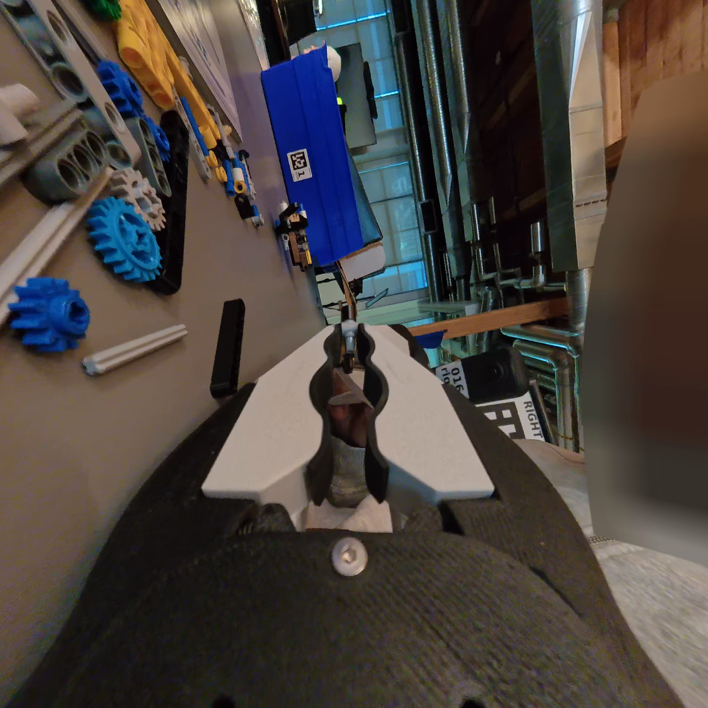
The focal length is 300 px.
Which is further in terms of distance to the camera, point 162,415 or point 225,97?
point 225,97

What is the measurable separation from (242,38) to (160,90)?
0.37 meters

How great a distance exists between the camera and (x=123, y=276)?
0.275 ft

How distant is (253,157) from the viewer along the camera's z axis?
0.28 metres

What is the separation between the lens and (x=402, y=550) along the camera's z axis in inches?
2.01

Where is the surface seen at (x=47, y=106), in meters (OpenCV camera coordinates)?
(-0.073, -0.059, 0.071)

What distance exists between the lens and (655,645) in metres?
0.15

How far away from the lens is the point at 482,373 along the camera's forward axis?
272 millimetres

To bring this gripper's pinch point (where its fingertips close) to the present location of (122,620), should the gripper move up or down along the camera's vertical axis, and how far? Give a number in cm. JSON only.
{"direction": "down", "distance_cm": 5.3}

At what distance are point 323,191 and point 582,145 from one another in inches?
111.31

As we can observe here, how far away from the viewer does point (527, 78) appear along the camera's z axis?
123.21 inches

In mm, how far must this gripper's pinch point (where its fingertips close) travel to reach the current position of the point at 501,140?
4906

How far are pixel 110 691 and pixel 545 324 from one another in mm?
3744

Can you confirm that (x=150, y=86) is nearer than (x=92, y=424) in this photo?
No

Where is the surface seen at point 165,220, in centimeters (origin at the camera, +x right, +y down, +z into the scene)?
(-6.3, -4.5, 9.9)

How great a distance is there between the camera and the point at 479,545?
5.2 cm

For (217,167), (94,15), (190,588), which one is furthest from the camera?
(217,167)

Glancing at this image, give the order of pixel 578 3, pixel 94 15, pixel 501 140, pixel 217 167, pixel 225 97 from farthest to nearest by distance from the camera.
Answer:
pixel 501 140 → pixel 578 3 → pixel 225 97 → pixel 217 167 → pixel 94 15

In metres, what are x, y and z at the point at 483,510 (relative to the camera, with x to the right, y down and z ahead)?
(0.027, 0.032, 0.061)

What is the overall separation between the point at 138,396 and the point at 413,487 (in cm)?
7.6

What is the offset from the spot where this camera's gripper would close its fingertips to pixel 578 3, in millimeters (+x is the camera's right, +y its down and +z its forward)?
(1497, -2326, 1833)

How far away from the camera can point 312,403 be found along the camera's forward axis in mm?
88

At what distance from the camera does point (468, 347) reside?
4515 millimetres

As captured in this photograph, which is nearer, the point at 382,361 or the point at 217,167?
the point at 382,361

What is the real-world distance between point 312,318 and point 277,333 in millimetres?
237

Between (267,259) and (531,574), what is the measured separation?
0.26 meters

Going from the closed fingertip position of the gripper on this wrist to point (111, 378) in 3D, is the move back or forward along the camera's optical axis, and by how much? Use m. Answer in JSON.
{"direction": "back", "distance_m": 0.079}
